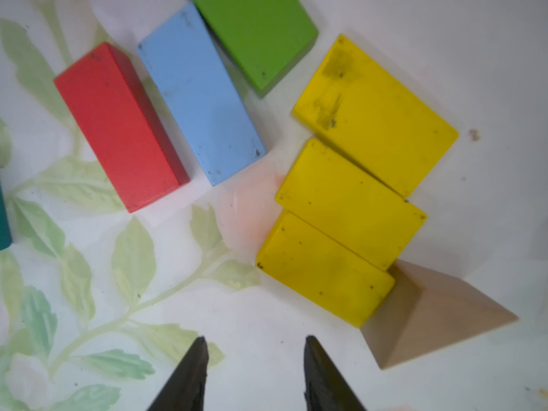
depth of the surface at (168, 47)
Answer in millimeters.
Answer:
It's about 94 mm away.
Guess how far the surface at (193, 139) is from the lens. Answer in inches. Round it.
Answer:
I'd say 4 in.
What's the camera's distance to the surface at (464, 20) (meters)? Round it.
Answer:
It's roughly 0.10 m from the lens.
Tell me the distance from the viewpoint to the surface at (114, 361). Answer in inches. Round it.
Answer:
That's 6 in.
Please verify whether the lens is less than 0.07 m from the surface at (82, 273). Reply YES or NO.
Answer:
NO
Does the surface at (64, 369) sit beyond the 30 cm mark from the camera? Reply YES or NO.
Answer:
NO
